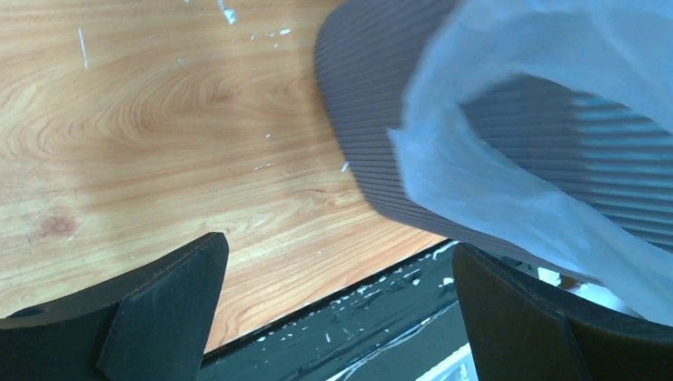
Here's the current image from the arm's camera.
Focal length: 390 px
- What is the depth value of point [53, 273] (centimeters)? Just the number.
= 22.9
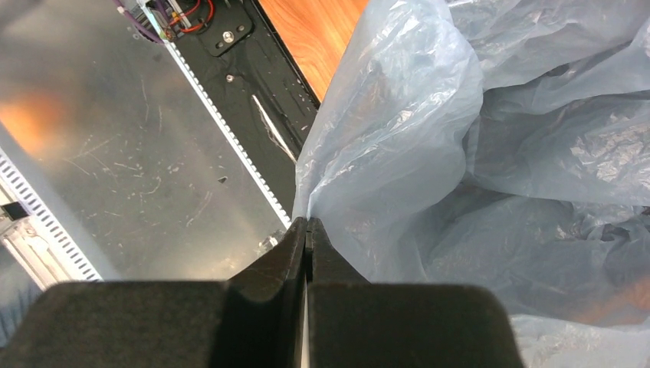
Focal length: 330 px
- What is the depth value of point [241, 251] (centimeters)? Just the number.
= 50.0
